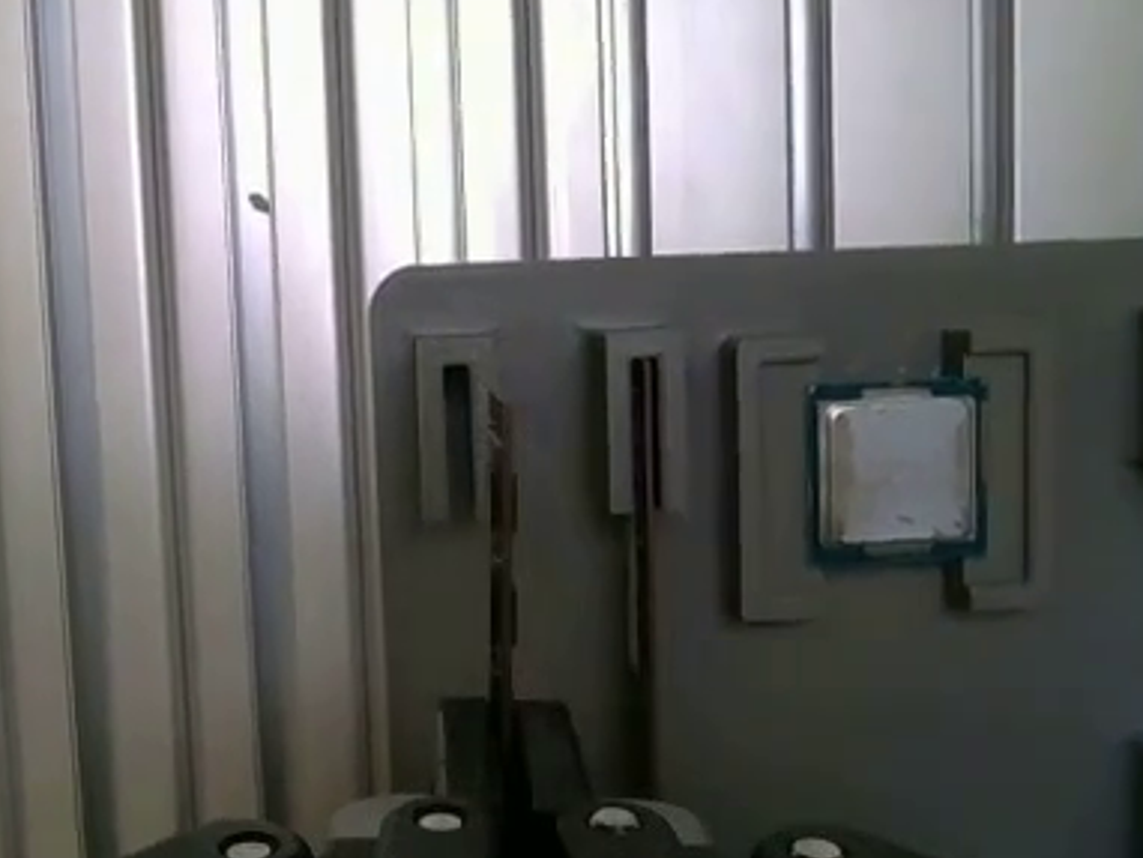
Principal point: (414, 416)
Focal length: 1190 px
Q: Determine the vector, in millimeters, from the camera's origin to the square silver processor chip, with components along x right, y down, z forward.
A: (97, 11, 234)
